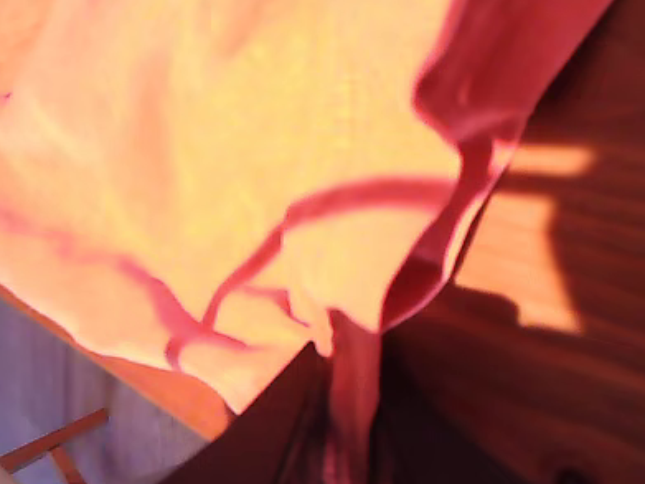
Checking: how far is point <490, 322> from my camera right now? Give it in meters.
0.12

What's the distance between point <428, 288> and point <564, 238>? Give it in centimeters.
2

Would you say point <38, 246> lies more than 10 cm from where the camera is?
Yep.

